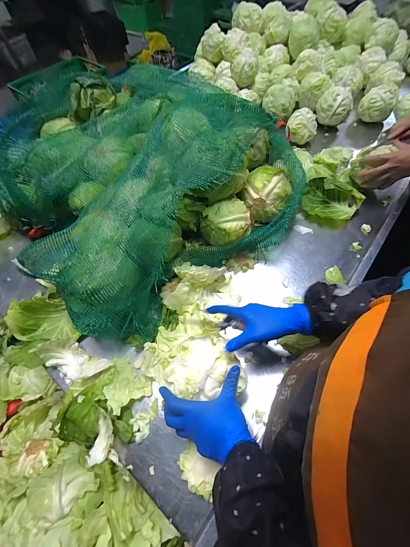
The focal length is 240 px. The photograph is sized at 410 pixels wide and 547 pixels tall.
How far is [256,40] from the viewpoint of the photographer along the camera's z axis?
3.503ft

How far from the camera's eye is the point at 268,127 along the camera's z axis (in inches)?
26.82

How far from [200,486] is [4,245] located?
0.813 metres

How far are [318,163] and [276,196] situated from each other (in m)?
0.287

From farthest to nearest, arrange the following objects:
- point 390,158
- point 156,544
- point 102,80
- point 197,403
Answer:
point 102,80
point 390,158
point 156,544
point 197,403

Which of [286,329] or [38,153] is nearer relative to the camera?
[286,329]

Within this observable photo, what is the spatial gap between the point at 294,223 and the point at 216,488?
60.7 cm

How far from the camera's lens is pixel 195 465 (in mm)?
400

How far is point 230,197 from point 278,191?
0.121 m

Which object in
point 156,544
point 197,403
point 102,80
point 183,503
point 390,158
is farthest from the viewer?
point 102,80

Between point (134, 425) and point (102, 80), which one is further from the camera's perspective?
point (102, 80)

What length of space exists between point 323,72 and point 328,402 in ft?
4.188

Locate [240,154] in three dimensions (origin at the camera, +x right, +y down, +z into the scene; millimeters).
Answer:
(79, -257, 509)

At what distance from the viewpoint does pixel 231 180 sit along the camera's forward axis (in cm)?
51.1

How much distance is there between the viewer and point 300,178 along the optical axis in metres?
0.605

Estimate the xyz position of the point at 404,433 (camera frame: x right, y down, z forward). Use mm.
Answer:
(131, 104, 148)

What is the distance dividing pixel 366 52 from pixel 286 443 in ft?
4.847

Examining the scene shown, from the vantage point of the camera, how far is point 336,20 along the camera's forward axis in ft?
3.287

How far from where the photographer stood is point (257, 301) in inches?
22.52

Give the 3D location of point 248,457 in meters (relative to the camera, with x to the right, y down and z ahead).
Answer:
(0.051, 0.210, 0.270)

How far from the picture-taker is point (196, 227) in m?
0.626

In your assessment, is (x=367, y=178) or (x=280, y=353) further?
(x=367, y=178)

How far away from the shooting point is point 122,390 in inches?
18.45
